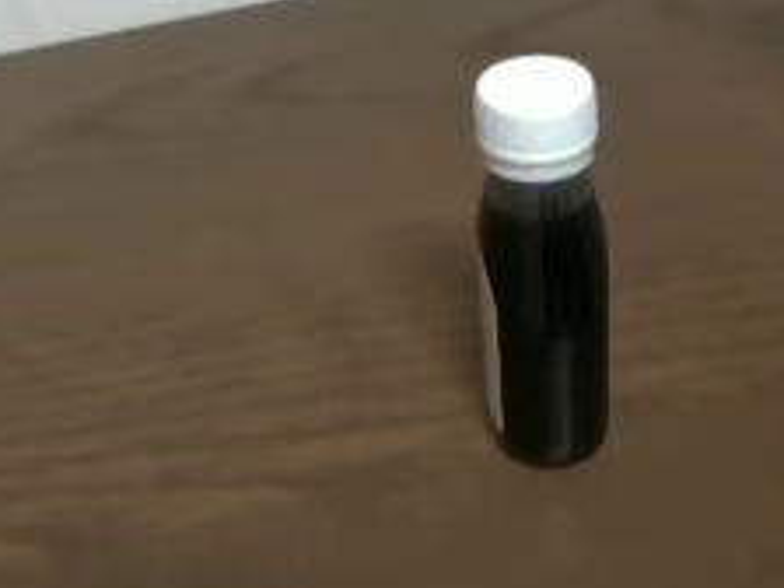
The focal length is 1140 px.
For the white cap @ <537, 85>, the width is 2.9 cm.
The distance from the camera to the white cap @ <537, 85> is 27.9 cm.
